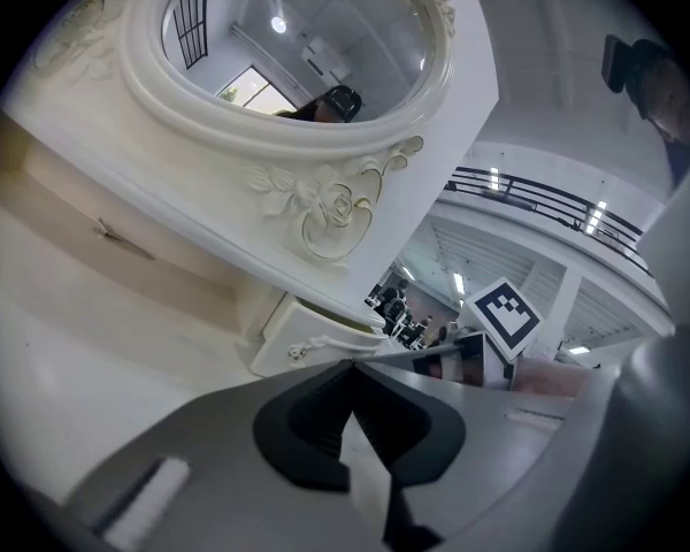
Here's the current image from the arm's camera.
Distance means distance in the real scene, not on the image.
point-to-point distance pixel [483, 175]–pixel [217, 214] ... 4.276 m
point-to-point distance pixel [313, 167]–pixel [329, 192] ... 0.043 m
point-to-point distance pixel [454, 291]–pixel [336, 304] ... 4.811 m
pixel [269, 276] z distance from camera ... 0.124 m
pixel [454, 291] camera range ... 4.018 m
depth to pixel [217, 214] ... 0.181 m
viewer distance to pixel [329, 192] ... 0.237 m
depth to pixel [336, 304] ... 0.167 m
